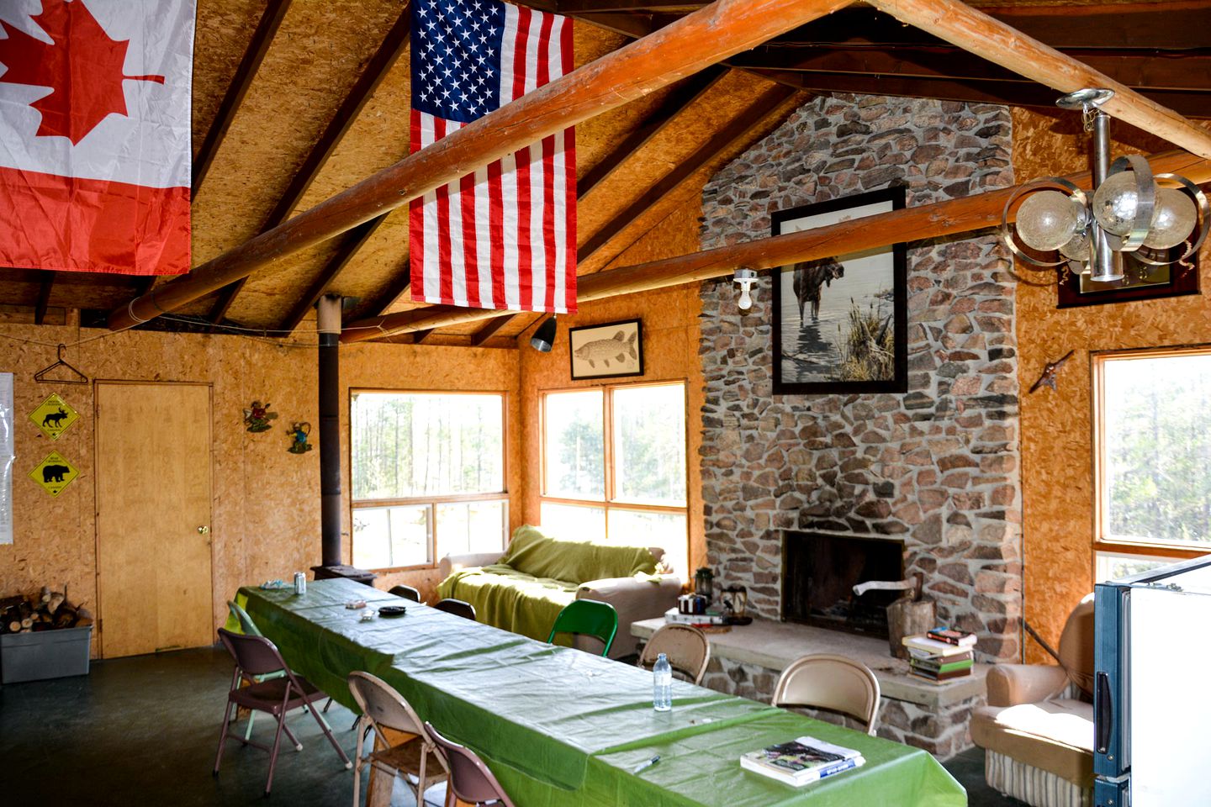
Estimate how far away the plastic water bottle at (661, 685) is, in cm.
347.3
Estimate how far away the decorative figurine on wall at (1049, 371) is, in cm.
545.7
